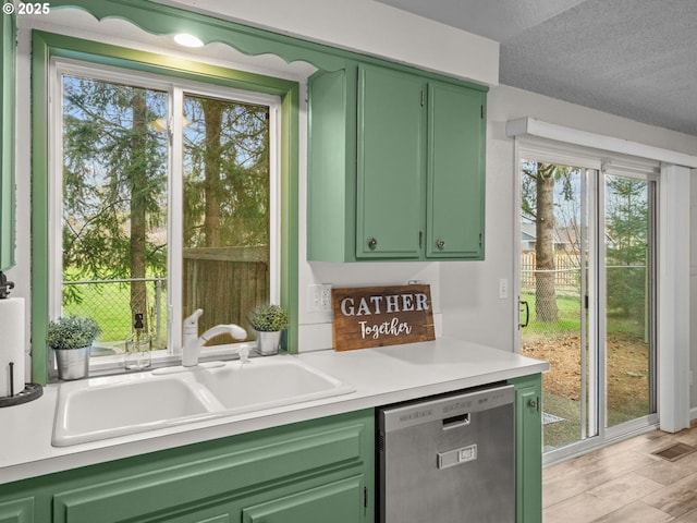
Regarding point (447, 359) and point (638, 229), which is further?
point (638, 229)

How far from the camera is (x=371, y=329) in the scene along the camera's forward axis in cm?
233

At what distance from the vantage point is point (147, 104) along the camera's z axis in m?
1.98

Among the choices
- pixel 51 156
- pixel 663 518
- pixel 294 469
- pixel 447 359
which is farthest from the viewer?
pixel 663 518

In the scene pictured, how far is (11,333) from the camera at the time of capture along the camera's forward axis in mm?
1466

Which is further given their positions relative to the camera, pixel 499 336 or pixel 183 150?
pixel 499 336

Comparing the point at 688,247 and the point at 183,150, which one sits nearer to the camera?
the point at 183,150

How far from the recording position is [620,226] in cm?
367

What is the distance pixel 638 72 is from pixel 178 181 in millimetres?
2535

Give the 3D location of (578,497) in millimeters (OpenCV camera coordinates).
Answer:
(1323, 1354, 2771)

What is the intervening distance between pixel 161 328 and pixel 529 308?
222 centimetres

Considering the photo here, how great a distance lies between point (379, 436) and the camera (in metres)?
1.65

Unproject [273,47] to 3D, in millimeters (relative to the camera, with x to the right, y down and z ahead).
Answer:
(-281, -807, 1820)

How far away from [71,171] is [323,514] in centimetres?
155

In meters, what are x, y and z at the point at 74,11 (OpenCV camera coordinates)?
(-0.92, -0.84, 1.62)

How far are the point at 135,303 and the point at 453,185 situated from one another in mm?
1484

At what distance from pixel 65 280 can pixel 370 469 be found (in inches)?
52.6

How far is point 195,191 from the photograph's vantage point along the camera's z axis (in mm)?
2090

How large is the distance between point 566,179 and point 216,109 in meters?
2.39

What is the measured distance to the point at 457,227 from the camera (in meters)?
2.26

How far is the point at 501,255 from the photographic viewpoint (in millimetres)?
2895

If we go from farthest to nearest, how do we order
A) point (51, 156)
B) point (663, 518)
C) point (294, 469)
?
1. point (663, 518)
2. point (51, 156)
3. point (294, 469)

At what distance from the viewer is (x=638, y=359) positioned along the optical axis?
3814 millimetres
